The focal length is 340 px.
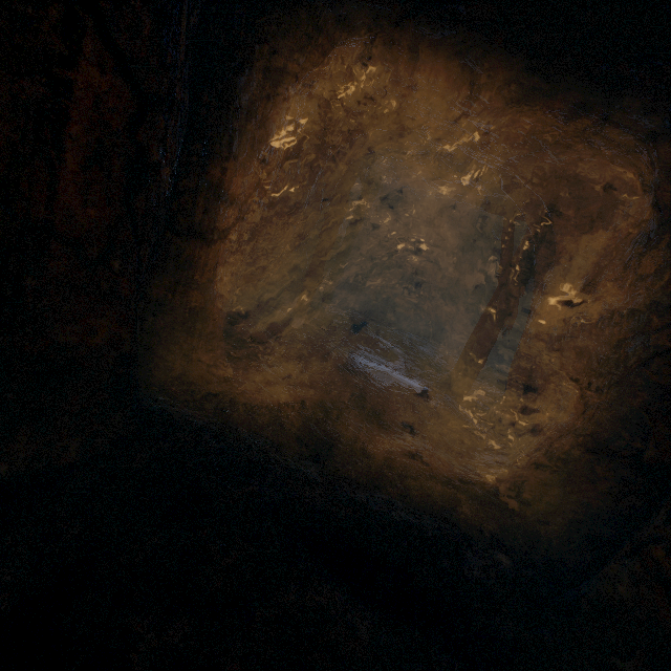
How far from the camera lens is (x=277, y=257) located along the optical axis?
6.93m

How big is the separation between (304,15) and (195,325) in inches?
142

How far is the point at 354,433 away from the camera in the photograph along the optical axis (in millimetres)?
4492

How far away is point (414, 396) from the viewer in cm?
631

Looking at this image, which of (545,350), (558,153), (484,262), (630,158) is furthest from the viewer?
(484,262)

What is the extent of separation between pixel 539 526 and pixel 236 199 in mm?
5258

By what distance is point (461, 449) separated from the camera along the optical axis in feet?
17.3

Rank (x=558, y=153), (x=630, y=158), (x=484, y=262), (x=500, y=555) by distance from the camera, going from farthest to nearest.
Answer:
(x=484, y=262) > (x=558, y=153) > (x=630, y=158) > (x=500, y=555)

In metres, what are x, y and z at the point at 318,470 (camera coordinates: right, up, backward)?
(-0.18, -1.43, -3.56)

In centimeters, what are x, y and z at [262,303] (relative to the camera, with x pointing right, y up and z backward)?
(-182, 80, -836)

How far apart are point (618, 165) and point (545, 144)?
3.22 feet

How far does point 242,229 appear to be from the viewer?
5.00 metres

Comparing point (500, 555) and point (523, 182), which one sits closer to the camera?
point (500, 555)

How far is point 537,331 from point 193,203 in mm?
5667

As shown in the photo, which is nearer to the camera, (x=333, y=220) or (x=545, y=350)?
(x=545, y=350)

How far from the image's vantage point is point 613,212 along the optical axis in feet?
16.1

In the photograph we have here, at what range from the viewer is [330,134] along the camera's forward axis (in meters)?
5.71

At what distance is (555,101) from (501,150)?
1.53 meters

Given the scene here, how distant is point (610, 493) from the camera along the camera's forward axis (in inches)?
134

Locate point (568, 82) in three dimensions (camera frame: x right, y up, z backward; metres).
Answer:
(2.36, 2.56, -3.39)

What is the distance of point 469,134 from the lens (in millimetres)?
5375

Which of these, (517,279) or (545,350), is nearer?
(545,350)

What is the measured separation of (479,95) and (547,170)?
1.90 meters
